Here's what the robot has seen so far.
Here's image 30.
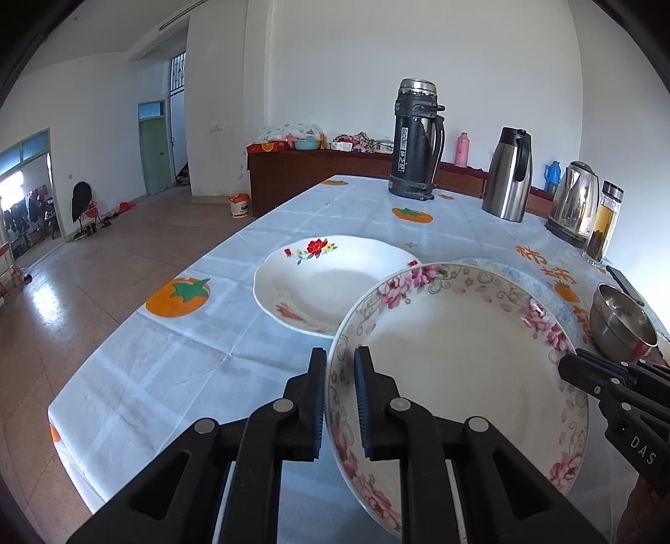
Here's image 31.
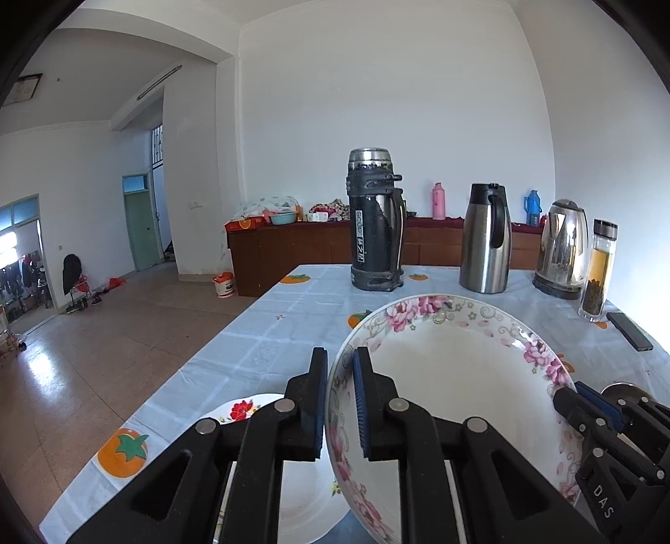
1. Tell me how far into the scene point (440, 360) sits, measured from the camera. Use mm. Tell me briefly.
Estimated at 152 mm.
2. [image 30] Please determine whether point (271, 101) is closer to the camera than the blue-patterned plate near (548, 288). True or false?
false
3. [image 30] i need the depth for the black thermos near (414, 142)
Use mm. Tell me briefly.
551 mm from the camera.
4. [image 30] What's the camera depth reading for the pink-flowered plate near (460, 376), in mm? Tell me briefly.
Around 140 mm.
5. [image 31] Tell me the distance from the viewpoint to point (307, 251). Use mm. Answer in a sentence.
I'd say 2432 mm.
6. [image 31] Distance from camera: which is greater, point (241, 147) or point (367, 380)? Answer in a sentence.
Point (241, 147) lies farther out.
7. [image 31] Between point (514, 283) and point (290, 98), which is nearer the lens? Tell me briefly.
Closer: point (514, 283)
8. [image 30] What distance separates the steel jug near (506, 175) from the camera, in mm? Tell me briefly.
Roughly 519 mm.
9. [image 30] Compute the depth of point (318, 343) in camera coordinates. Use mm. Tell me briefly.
Approximately 213 mm.
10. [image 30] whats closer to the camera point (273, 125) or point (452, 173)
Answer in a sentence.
Point (452, 173) is closer.
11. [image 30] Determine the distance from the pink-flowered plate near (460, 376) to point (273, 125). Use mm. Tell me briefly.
About 3276 mm apart.
